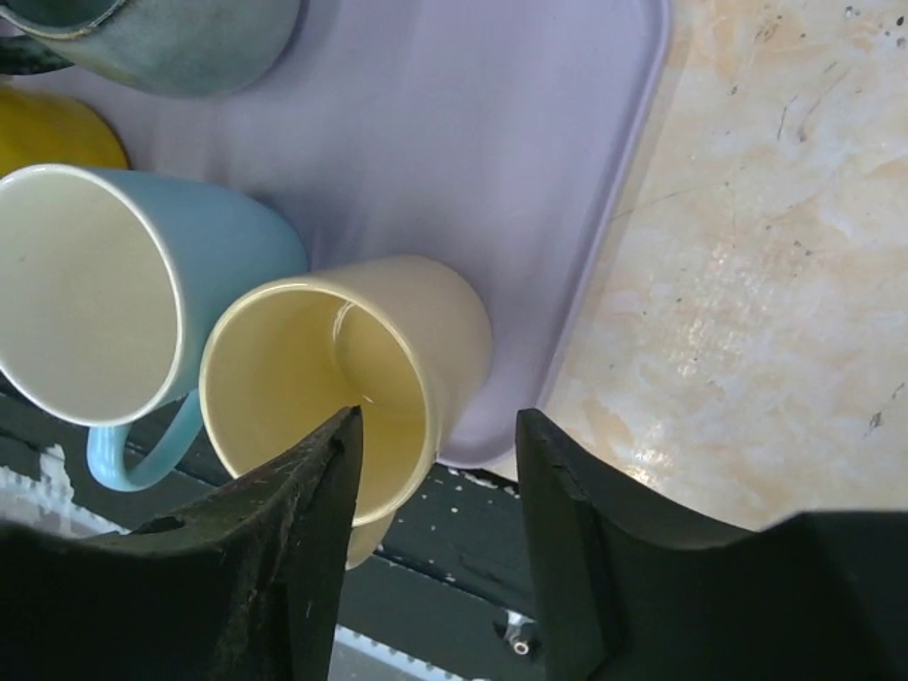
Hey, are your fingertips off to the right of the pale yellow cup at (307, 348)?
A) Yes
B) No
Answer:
A
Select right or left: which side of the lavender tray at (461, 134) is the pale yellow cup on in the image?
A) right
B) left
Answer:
B
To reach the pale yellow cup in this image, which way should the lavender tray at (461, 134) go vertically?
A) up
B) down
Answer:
B
